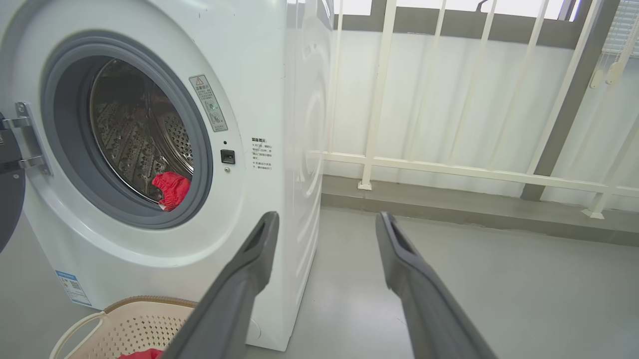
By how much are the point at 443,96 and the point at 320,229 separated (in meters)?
0.832

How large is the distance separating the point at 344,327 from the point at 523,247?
84.1 centimetres

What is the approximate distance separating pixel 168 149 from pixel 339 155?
71.5 centimetres

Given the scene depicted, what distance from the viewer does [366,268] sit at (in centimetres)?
80.9

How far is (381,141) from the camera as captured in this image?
1.218 m

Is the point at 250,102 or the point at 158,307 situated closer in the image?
the point at 250,102

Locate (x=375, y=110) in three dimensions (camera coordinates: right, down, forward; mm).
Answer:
(263, -301, 1087)

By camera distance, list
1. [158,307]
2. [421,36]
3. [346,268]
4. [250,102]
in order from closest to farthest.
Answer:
[250,102]
[158,307]
[346,268]
[421,36]

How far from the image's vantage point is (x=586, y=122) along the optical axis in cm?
103.1

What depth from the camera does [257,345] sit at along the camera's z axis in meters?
0.519

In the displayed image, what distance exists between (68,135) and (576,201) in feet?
6.593

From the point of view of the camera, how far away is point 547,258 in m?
0.880

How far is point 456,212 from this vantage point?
3.875ft

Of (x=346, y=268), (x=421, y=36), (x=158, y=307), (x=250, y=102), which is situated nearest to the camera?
(x=250, y=102)

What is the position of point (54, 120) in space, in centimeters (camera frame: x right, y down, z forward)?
(-46.4, -10.0, 40.8)

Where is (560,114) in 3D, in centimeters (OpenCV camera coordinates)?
(111.8, -28.6, 105.7)

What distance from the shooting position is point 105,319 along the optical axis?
1.502 ft

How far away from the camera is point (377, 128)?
1114 millimetres

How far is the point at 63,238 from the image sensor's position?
0.494 metres

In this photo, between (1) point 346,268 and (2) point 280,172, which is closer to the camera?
(2) point 280,172

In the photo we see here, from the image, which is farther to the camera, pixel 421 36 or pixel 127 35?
pixel 421 36

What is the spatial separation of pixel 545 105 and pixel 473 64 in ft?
1.324

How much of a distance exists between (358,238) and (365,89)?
66.6 centimetres
